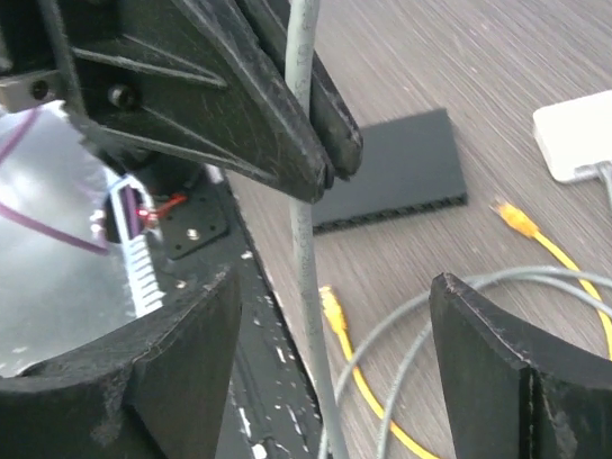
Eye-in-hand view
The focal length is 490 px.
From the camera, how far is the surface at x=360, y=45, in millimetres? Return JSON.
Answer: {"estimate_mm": 569}
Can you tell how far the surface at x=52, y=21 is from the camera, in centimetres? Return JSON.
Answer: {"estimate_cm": 13.6}
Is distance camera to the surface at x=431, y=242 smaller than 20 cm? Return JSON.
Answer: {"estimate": false}
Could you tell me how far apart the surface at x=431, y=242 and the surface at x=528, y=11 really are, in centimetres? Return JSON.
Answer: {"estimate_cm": 29.7}
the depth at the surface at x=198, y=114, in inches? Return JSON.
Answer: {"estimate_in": 5.4}
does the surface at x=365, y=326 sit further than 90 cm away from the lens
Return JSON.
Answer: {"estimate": false}
